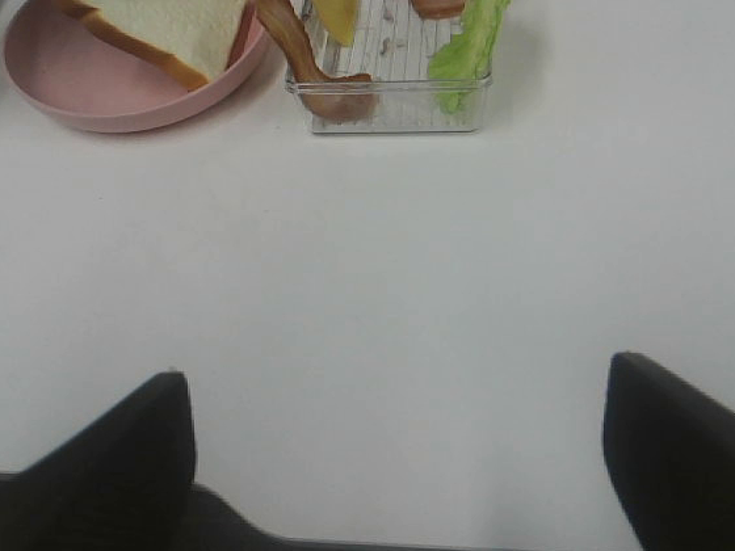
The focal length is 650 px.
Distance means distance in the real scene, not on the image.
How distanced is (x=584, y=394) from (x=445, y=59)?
25.5 centimetres

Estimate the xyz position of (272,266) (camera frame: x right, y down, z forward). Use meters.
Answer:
(-0.056, -0.005, 0.392)

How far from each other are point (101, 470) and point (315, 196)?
337 mm

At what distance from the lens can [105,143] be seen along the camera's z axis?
1.517ft

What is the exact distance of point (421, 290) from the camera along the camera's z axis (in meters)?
0.372

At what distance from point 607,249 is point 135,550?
32.6 cm

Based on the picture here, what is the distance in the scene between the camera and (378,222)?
1.316 ft

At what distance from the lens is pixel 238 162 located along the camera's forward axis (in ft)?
1.444

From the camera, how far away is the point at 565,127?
423 mm

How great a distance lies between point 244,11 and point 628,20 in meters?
0.289

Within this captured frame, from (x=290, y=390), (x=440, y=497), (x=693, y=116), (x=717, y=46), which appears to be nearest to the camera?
(x=440, y=497)

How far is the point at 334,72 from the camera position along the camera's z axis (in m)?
0.480

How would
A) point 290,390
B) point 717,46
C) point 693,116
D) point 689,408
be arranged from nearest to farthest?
point 689,408 → point 290,390 → point 693,116 → point 717,46

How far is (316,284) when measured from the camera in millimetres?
383

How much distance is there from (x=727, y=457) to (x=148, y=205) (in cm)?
39.9

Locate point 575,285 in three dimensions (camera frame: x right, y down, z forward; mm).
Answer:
(115, 5, 362)

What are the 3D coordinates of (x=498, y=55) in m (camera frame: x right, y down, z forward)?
(0.095, -0.160, 0.468)

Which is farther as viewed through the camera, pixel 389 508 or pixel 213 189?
pixel 213 189

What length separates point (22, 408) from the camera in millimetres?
363

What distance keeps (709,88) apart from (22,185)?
46.3 cm

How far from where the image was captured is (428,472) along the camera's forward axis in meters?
0.321

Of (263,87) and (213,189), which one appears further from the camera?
(263,87)

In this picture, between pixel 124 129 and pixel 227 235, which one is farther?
pixel 124 129
